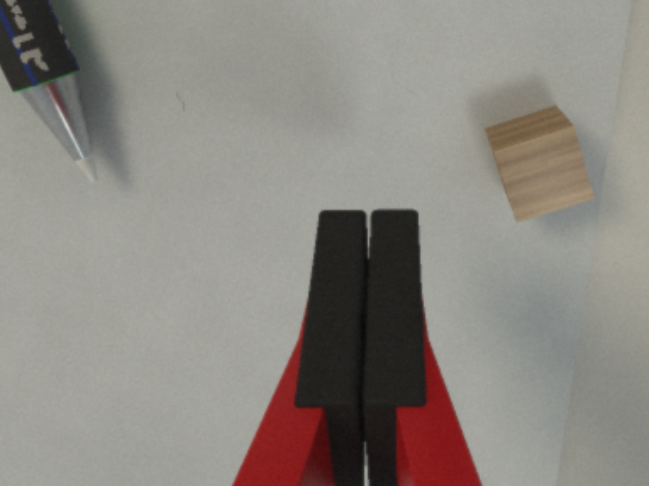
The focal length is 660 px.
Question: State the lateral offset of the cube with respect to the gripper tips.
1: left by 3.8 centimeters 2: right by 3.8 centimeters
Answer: 2

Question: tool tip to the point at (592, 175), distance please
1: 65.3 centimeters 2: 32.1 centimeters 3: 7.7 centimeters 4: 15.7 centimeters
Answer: 3

